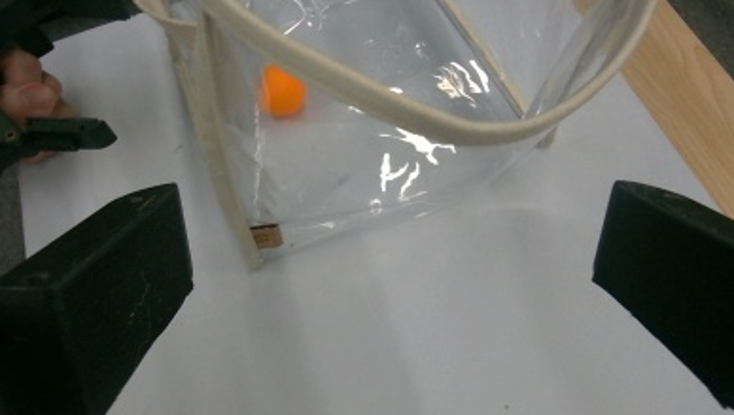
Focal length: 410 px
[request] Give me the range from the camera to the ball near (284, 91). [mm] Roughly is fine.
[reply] 325
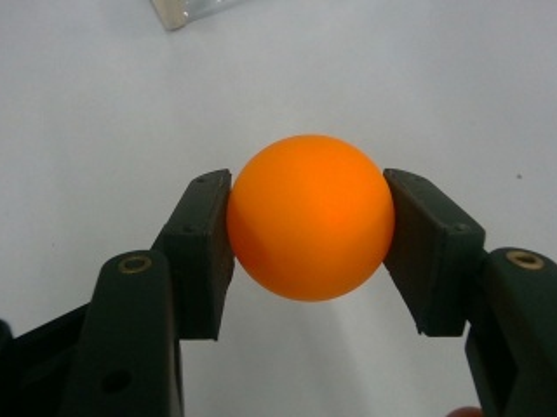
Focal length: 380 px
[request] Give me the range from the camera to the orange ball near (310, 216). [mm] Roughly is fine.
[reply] 86
